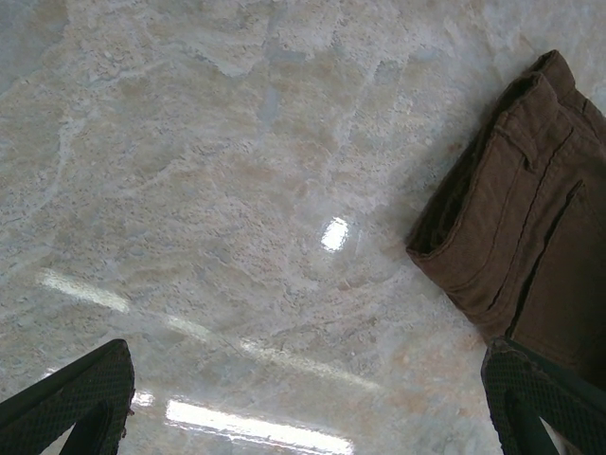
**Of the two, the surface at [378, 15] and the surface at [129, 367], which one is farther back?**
The more distant is the surface at [378, 15].

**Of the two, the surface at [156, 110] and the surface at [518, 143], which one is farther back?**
The more distant is the surface at [518, 143].

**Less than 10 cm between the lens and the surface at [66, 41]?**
no

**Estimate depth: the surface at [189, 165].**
It's about 20.4 cm away.

